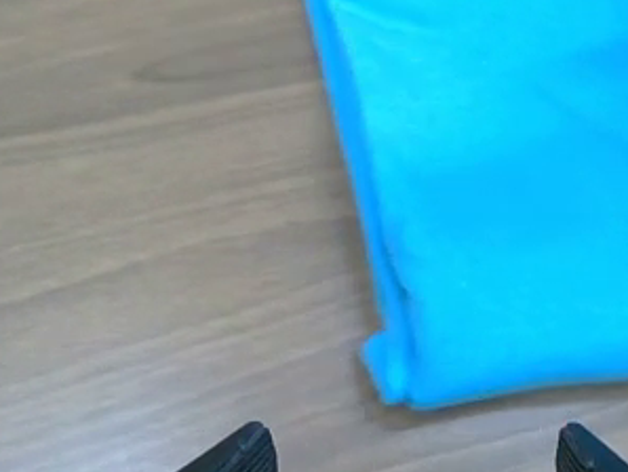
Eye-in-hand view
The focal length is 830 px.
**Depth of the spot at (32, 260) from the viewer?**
roughly 11.5in

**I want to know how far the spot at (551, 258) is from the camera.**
roughly 11.1in

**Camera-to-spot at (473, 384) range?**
roughly 10.1in

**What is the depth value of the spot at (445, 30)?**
roughly 12.1in

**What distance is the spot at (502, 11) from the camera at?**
roughly 12.2in

